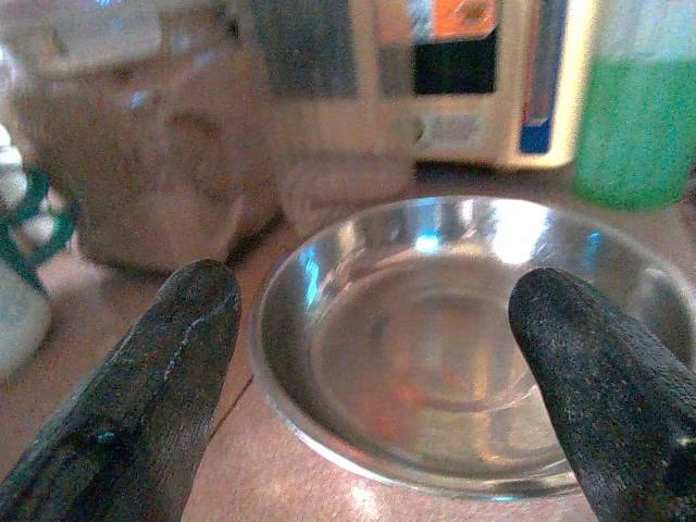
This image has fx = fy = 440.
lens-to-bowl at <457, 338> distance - 19 centimetres.
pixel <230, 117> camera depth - 22 centimetres.
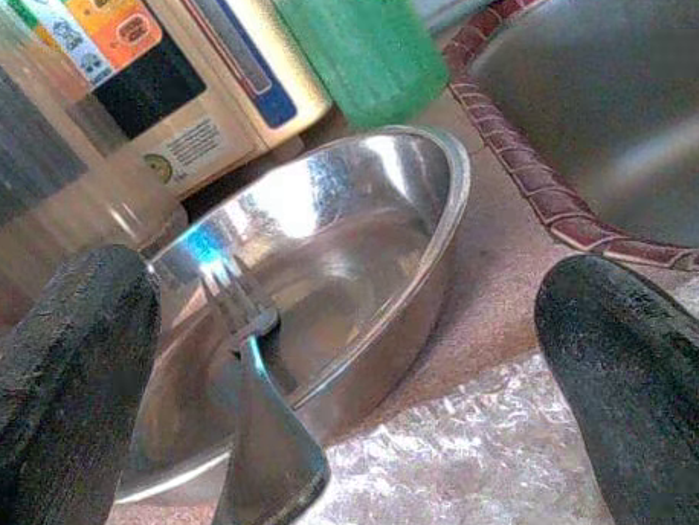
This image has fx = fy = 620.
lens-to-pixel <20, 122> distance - 28 centimetres.
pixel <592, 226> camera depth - 17 centimetres.
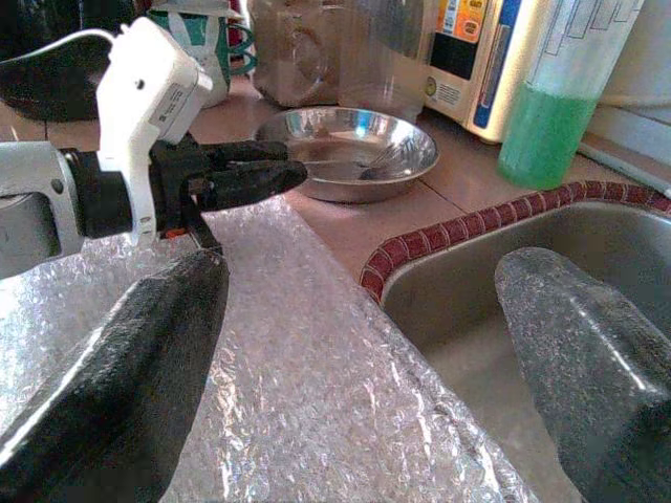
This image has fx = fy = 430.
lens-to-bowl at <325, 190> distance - 32 centimetres.
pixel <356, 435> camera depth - 17 centimetres.
